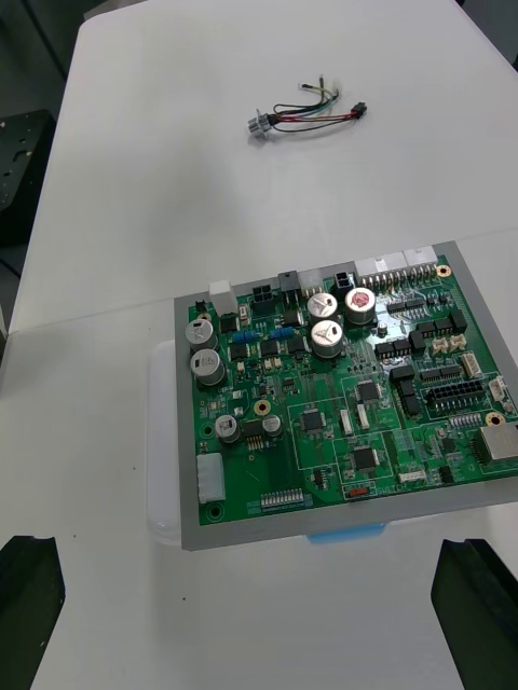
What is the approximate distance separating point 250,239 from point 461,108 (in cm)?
35.2

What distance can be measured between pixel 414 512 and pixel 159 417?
164 mm

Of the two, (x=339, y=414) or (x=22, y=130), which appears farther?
(x=22, y=130)

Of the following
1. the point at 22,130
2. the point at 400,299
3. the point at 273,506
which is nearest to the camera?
the point at 273,506

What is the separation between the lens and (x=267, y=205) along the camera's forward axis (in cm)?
53.3

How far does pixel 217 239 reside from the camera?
51.6cm

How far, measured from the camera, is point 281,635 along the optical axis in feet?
0.99

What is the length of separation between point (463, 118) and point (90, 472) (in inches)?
24.57

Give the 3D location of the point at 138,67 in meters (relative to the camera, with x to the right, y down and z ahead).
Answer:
(-0.220, -0.537, 0.807)

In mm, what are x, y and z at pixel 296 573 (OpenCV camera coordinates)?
(33, 173, 320)

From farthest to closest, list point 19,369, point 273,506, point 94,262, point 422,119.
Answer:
point 422,119 > point 94,262 > point 19,369 > point 273,506

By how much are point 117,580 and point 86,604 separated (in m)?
0.03

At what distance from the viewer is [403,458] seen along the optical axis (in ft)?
0.72

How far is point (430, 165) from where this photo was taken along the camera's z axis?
1.708 feet

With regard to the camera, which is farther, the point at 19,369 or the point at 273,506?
the point at 19,369

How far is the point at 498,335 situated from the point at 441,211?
29.0 centimetres

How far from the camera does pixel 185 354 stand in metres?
0.27

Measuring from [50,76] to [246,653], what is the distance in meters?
3.03

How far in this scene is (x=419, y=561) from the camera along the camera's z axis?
0.31 metres

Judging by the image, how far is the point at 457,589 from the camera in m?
0.09

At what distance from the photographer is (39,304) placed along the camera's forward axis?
0.51 metres

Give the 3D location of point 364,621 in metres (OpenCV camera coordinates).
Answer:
(0.079, 0.195, 0.297)

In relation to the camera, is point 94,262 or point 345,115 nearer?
point 94,262
